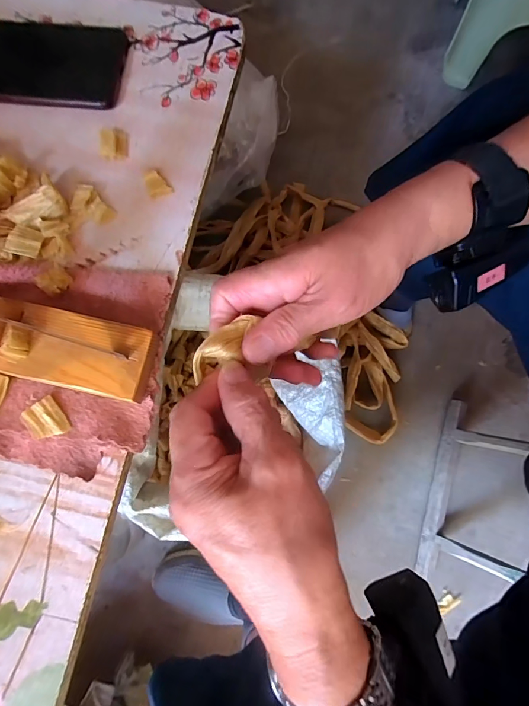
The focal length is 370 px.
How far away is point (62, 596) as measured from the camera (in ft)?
0.728

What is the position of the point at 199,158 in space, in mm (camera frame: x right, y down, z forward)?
(-50, -150, 290)

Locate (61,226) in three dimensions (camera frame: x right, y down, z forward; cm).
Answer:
(-14.2, -8.8, 26.2)

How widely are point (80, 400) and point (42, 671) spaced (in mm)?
154

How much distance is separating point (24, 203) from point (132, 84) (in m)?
0.134

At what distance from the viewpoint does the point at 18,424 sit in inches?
9.31

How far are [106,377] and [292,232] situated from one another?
1.918 feet

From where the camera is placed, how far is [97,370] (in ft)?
0.754

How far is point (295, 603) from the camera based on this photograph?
0.158m

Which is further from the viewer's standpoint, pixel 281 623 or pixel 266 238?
pixel 266 238

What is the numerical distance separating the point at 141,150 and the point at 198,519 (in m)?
0.270

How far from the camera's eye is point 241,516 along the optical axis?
0.163 meters

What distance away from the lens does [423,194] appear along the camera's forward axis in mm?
219

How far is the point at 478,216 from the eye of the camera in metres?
0.229

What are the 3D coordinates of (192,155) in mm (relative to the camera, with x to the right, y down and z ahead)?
(-56, -153, 291)

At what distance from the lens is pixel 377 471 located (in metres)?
0.690

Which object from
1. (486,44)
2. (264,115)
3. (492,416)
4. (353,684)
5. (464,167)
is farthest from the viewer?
(486,44)

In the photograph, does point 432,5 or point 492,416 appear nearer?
point 492,416

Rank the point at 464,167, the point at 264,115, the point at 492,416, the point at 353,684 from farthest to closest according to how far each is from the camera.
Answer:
the point at 492,416, the point at 264,115, the point at 464,167, the point at 353,684

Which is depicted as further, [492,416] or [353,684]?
[492,416]

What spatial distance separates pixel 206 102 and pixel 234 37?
67 mm

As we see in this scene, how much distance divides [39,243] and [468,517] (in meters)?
0.755

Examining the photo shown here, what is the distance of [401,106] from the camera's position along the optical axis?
857 mm
